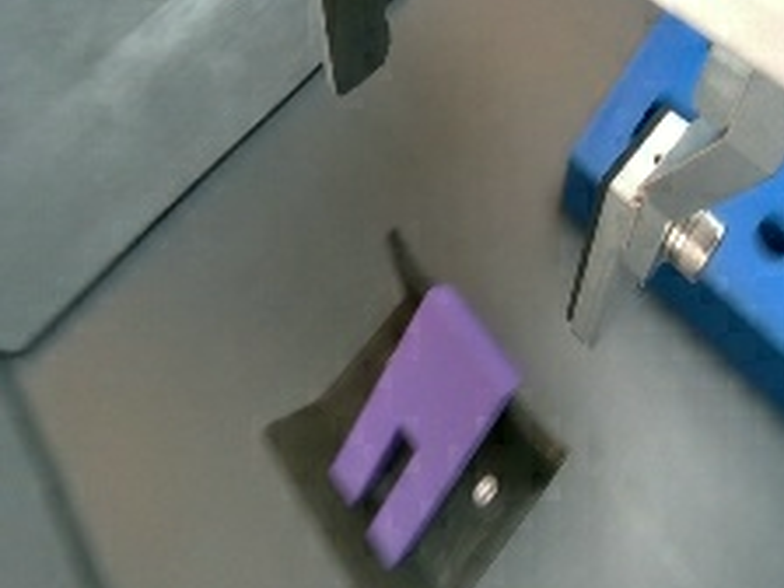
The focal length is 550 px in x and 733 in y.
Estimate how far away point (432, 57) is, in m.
0.40
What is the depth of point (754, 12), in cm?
6.7
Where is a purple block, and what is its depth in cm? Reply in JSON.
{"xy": [446, 383], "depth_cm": 25.9}
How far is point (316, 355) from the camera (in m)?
0.34
